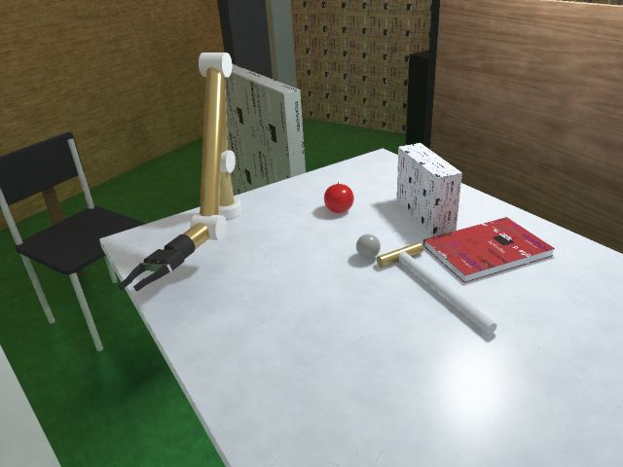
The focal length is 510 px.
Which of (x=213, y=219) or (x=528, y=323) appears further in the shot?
(x=213, y=219)

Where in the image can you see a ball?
(368, 246)

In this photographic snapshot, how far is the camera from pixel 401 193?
137.5cm

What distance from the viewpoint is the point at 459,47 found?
1631 mm

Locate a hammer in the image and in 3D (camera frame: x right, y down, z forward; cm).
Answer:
(436, 284), at (25.7, 10.5, 104.7)

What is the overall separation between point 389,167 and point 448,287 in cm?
65.7

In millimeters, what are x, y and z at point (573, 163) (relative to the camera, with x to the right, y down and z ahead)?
(735, -195, 1429)

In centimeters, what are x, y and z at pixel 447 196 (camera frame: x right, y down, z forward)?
(31.9, -8.8, 119.8)

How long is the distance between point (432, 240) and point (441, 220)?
0.067m

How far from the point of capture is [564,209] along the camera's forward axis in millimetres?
1503

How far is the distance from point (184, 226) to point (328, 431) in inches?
29.72

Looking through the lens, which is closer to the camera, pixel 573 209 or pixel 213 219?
pixel 213 219

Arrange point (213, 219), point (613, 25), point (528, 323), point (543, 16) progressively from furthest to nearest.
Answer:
point (543, 16), point (613, 25), point (213, 219), point (528, 323)

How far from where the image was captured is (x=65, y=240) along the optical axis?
2.287m

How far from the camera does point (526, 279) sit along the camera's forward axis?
1080 millimetres

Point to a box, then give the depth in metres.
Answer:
(428, 189), 1.217 metres

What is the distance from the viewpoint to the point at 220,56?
122.0cm

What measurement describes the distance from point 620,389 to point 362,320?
44.2 centimetres

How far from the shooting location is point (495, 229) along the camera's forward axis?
122.3cm

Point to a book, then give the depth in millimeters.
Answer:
(487, 248), 1154 millimeters

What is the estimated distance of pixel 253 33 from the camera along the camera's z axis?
108.47 inches
